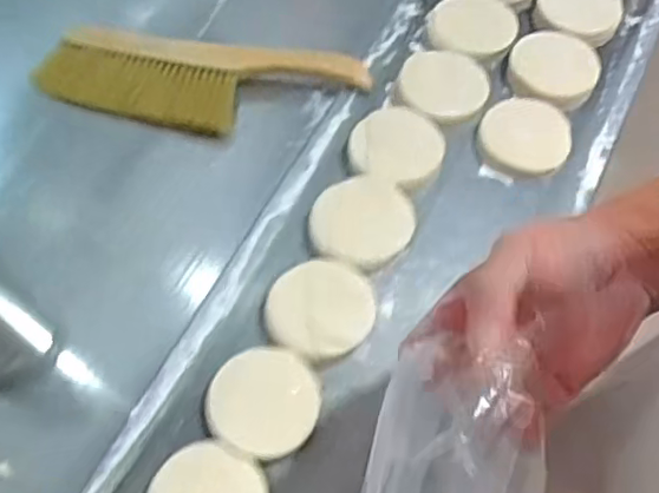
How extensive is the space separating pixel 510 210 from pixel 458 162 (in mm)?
68

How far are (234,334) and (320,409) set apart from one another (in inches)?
3.95

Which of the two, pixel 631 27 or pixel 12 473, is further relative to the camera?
pixel 631 27

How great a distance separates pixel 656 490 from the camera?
57.0cm

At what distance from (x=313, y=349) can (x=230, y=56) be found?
0.333 metres

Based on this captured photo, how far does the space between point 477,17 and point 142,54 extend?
0.357 m

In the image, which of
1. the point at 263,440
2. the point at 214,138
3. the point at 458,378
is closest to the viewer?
the point at 458,378

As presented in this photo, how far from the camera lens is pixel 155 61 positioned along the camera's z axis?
0.731 m

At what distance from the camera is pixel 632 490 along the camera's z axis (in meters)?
0.592

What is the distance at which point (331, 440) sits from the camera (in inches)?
21.68

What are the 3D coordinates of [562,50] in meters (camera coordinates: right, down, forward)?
(0.244, -0.206, 0.734)

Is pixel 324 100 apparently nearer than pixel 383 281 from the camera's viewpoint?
No

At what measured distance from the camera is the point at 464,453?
36.0 cm

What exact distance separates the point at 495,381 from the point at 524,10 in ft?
1.777

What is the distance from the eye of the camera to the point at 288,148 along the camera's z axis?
728mm

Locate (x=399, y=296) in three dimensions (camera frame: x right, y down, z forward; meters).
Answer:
(0.061, 0.044, 0.615)

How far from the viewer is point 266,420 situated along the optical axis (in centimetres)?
54.9

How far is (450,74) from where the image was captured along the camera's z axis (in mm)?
708

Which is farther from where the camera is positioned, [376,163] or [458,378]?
[376,163]

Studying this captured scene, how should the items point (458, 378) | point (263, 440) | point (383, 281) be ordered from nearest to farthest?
point (458, 378) < point (263, 440) < point (383, 281)

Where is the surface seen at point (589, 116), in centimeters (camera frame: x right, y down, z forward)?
(26.4, -13.2, 71.2)

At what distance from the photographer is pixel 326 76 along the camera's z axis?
72.8cm

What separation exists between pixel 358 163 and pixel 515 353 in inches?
12.14
